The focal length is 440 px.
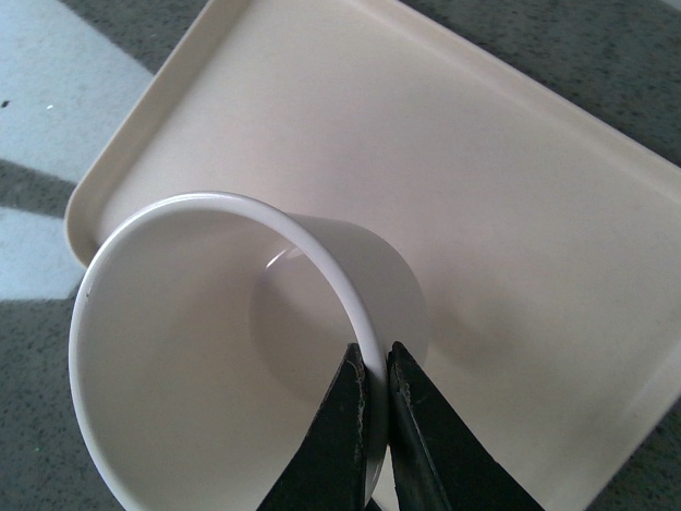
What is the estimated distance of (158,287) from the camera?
139 mm

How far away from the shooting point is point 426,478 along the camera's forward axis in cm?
6.3

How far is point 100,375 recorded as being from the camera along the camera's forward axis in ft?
0.402

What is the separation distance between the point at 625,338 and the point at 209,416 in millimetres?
185

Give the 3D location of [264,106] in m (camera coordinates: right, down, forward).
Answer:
(-0.043, -0.084, 0.246)

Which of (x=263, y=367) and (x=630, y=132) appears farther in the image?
(x=630, y=132)

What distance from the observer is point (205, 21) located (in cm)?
25.0

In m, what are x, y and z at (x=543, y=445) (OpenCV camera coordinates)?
(0.094, 0.088, 0.199)

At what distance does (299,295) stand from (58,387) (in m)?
0.174

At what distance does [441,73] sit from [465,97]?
1.9 centimetres

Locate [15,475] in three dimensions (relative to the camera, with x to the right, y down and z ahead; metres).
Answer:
(-0.190, 0.129, 0.252)

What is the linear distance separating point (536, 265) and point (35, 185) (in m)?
0.297

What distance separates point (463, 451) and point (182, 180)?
0.226 m

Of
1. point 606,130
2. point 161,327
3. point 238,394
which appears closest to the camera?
point 161,327

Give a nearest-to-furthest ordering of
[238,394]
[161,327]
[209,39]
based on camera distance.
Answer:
1. [161,327]
2. [238,394]
3. [209,39]

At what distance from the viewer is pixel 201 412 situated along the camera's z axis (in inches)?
5.79

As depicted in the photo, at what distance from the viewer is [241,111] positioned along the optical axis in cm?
24.8

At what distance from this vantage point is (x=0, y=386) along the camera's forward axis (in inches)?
10.25

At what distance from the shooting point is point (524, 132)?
21.7cm

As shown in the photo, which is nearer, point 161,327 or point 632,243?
point 161,327

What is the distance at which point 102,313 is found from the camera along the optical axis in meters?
0.122

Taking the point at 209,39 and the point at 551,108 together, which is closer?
the point at 551,108

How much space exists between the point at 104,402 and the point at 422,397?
0.093m
